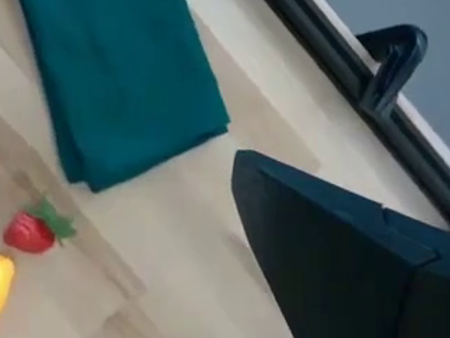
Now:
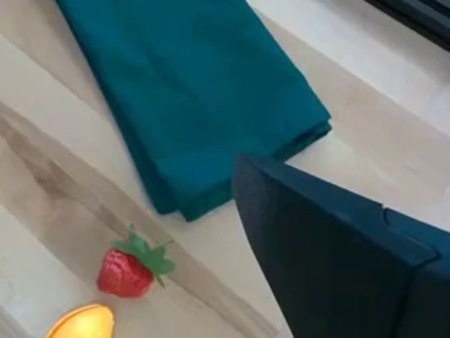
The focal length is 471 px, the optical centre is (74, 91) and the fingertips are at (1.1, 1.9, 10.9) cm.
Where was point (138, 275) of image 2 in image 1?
[43, 237]
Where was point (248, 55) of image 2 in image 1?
[175, 52]
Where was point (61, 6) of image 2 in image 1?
out of view
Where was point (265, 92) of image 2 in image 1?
[182, 89]
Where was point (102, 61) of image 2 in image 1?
[44, 32]
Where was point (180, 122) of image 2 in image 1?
[104, 104]
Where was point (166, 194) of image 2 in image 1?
[79, 167]
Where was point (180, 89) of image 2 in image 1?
[110, 73]
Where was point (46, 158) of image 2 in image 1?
out of view
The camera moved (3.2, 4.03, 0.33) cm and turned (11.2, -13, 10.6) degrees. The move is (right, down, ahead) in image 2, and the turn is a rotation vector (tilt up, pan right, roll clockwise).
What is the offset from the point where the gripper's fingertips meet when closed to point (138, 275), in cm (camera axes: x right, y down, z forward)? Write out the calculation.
Same point in image 1: (43, 237)
Lens distortion: small
Without the rotation = (43, 237) rotated by (-11.2, 13, -10.6) degrees = (192, 343)
Shift in y = 343 - 275 = 68 px
Pixels from centre = 343 - 91 = 252 px
Depth = (focal length × move down - pixels from centre × move ahead) / shift = (471 × 4.03 - 252 × 0.33) / 68 = (1898.13 - 83.16) / 68 = 1814.97 / 68 = 26.7 cm
Right of the camera = (x - centre x) × depth / focal length = (138 - 74) × 26.7 / 471 = 3.6 cm
Down from the camera = (y - centre y) × depth / focal length = (275 - 91) × 26.7 / 471 = 10.4 cm
From the fingertips = (right, down, depth) - fingertips = (3.6, 10.4, 26.7) - (1.1, 1.9, 10.9) = (2.5, 8.5, 15.8) cm
If I closed now, would that point be between the fingertips? no
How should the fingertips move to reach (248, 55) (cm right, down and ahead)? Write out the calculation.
Same point in image 1: (175, 52)
Lens distortion: small
Without the rotation = (175, 52) rotated by (-11.2, 13, -10.6) degrees = (293, 115)
Shift in y = 115 - 55 = 60 px
Pixels from centre = 115 - 91 = 24 px
Depth = (focal length × move down - pixels from centre × move ahead) / shift = (471 × 4.03 - 24 × 0.33) / 60 = (1898.13 - 7.92) / 60 = 1890.21 / 60 = 31.5 cm
Right of the camera = (x - centre x) × depth / focal length = (248 - 74) × 31.5 / 471 = 11.6 cm
Down from the camera = (y - centre y) × depth / focal length = (55 - 91) × 31.5 / 471 = -2.4 cm
From the fingertips = (right, down, depth) - fingertips = (11.6, -2.4, 31.5) - (1.1, 1.9, 10.9) = (10.5, -4.3, 20.6) cm
If I closed now, would that point be between the fingertips? no
